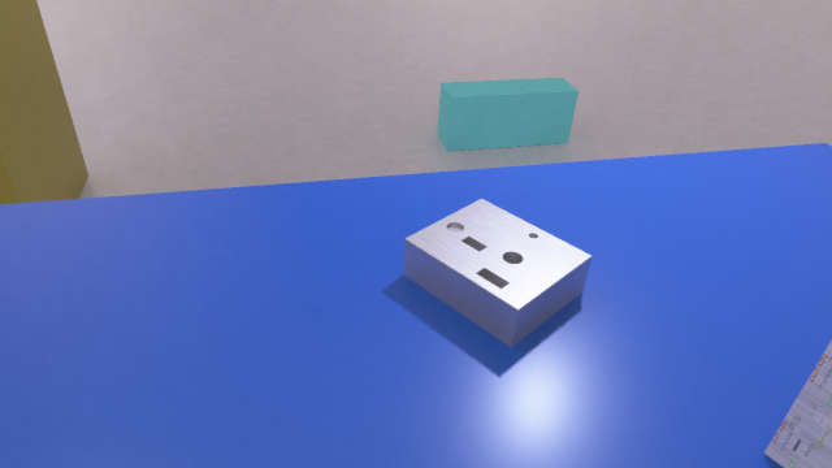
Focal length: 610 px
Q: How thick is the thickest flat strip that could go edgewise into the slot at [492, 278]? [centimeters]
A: 1
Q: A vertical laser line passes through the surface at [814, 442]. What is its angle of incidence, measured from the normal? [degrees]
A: 90
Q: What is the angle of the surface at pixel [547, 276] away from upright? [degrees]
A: 90
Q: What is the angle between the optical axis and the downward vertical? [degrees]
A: 55
